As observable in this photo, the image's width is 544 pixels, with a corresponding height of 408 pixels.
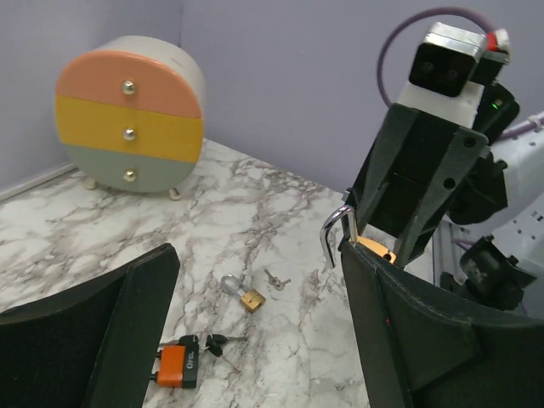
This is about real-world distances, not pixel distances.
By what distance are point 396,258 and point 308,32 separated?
0.66m

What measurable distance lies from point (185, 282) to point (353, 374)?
263 millimetres

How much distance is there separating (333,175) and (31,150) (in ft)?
2.11

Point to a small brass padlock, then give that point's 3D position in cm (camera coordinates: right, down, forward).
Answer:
[245, 295], at (-4.3, 12.5, 48.2)

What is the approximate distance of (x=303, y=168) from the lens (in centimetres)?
87.9

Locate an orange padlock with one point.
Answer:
(178,365)

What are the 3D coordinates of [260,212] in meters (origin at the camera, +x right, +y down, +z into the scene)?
(-0.030, 0.009, 0.675)

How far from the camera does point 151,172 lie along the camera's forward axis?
23.06 inches

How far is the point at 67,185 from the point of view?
604 mm

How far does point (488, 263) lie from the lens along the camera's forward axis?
0.48 m

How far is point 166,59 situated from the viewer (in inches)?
20.58

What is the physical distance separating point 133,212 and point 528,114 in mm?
782

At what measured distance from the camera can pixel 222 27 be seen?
0.79m

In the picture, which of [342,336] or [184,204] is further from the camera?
[184,204]

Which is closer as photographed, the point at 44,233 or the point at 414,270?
the point at 44,233

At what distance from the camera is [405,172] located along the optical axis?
0.25 metres

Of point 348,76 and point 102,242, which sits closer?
point 102,242

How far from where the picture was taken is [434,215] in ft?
0.76

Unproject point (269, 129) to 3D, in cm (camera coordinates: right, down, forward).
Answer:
(-1.4, -20.5, 86.5)
